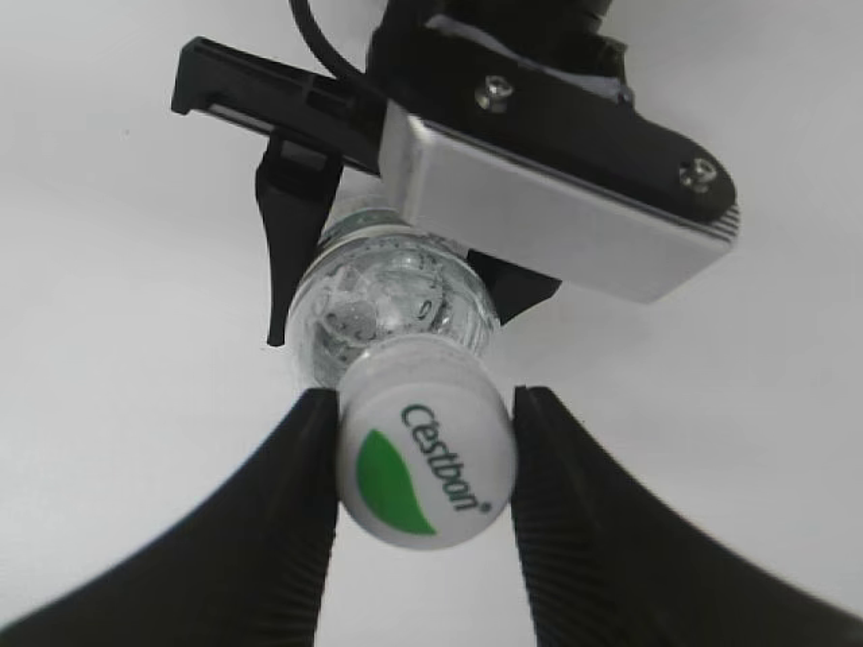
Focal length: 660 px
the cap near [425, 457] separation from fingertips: 0.016 meters.
